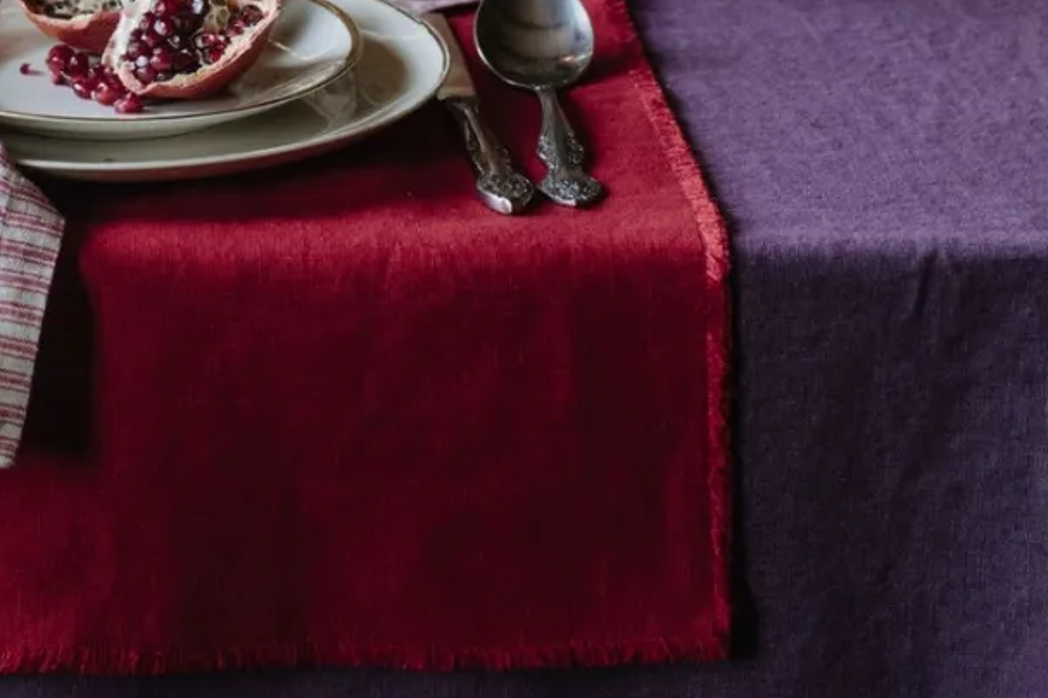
Question: Point (658, 50) is how far from the red linen table runner at (261, 437)?
Answer: My estimate is 0.34 meters.

Question: What's the camera's distance to the white dinner plate at (271, 132)?
Answer: Maybe 1.74 meters.

Question: Checking: how far is point (582, 85) from the white dinner plate at (271, 132)?
Answer: They're about 0.18 meters apart.

Question: What's the range from the camera to point (366, 97)?
Answer: Maybe 1.78 meters.

